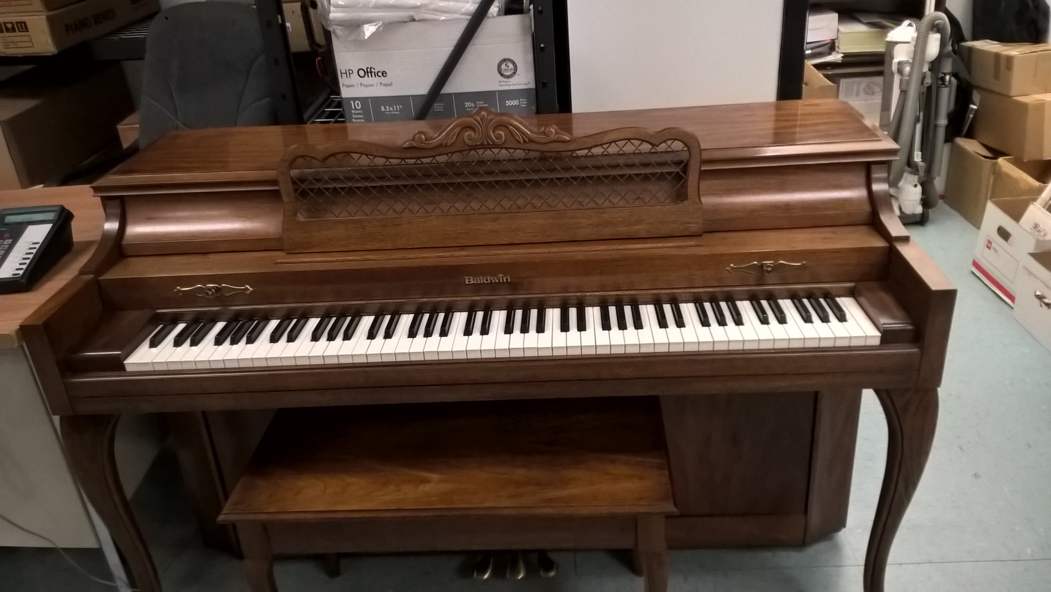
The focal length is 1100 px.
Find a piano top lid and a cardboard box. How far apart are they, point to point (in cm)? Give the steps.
Piano top lid: pixel (706, 125), depth ≈ 200.8 cm
Cardboard box: pixel (420, 59), depth ≈ 220.2 cm
Difference in the image plane ≈ 56.6 cm
Depth difference = 220.2 - 200.8 = 19.4 cm
Distance = √(difference in the image plane² + depth difference²) = √(56.6² + 19.4²) = 59.8 cm
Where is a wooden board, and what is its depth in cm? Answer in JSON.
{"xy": [460, 461], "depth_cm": 187.1}
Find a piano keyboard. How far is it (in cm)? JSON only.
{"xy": [508, 333], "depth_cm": 177.8}
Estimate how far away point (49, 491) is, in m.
2.03
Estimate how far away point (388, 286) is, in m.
1.85
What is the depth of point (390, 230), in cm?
185.3
